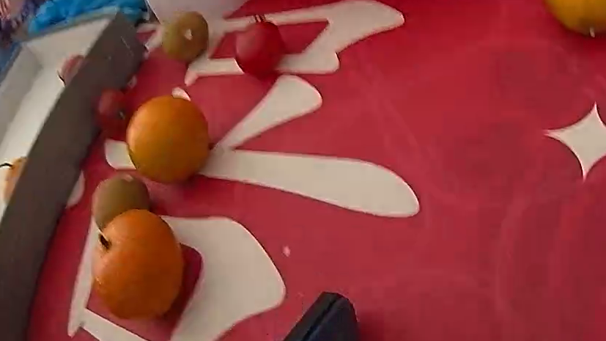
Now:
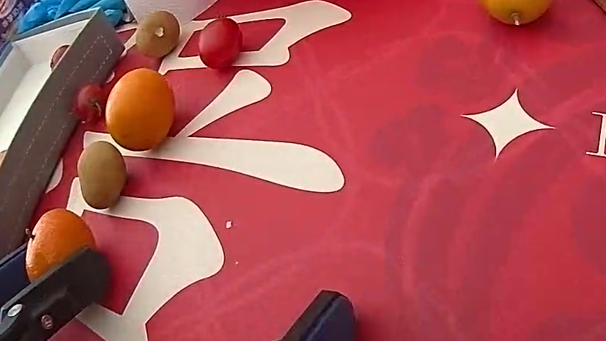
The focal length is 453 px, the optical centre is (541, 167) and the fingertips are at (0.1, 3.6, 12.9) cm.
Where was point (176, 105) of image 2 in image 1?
[211, 113]
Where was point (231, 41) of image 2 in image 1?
[271, 45]
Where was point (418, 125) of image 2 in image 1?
[494, 142]
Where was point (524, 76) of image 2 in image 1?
[601, 90]
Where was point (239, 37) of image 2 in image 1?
[279, 40]
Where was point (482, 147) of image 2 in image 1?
[567, 167]
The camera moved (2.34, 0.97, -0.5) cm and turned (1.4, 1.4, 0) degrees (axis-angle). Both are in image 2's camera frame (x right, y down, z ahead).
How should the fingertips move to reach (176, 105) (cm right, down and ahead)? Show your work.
In image 1: (211, 113)
Lens distortion: too large to triangulate
Estimated depth ≈ 15.9 cm
Right of the camera ≈ -17.0 cm
Down from the camera ≈ -2.9 cm
Offset = (right, down, depth) - fingertips = (-17.0, -2.9, 15.9) - (0.1, 3.6, 12.9) = (-17.1, -6.5, 3.0) cm
Between the fingers? no
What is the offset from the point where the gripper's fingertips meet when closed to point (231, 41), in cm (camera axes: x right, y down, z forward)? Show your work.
In image 1: (271, 45)
Lens distortion: too large to triangulate
Estimated depth ≈ 16.2 cm
Right of the camera ≈ -13.8 cm
Down from the camera ≈ -5.6 cm
Offset = (right, down, depth) - fingertips = (-13.8, -5.6, 16.2) - (0.1, 3.6, 12.9) = (-13.9, -9.2, 3.3) cm
Between the fingers? no
